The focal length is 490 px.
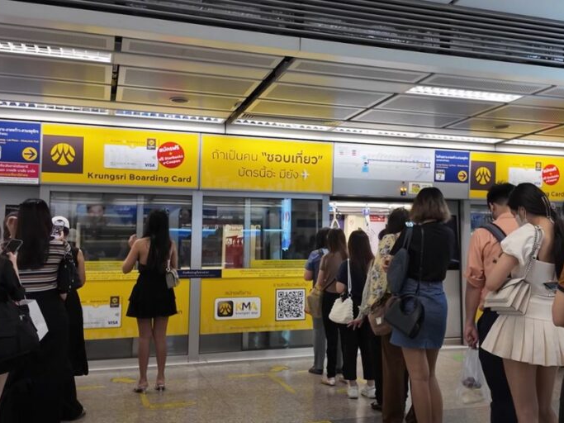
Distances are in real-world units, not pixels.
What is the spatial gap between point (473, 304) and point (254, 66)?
7.83 feet

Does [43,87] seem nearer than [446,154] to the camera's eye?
Yes

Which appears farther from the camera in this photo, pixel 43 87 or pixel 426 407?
pixel 43 87

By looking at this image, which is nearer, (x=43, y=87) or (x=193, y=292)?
(x=43, y=87)

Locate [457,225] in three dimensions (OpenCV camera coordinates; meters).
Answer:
(2.54, 0.21, 7.38)

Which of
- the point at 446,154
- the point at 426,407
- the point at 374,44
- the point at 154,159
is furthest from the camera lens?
the point at 446,154

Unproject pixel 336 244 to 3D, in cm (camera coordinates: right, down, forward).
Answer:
(54, 33, 494)

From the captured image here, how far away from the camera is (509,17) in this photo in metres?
4.23

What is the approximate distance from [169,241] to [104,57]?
1.69m

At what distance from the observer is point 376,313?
137 inches

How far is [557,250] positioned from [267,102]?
10.1ft

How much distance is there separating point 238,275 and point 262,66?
2.89m

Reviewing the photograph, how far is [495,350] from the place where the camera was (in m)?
2.77

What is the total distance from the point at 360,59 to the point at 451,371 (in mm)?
3837

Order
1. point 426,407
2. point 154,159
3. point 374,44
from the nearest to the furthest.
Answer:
point 426,407 < point 374,44 < point 154,159

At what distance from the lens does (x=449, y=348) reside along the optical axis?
7053 millimetres

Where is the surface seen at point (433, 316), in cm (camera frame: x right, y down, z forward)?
(95, 66, 316)

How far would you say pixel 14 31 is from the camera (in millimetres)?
3158

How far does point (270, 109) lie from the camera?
5269 millimetres

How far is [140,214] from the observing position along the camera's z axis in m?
5.85

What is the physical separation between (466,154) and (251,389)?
4591 millimetres

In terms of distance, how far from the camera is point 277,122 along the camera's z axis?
590 cm

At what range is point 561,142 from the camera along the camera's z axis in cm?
733
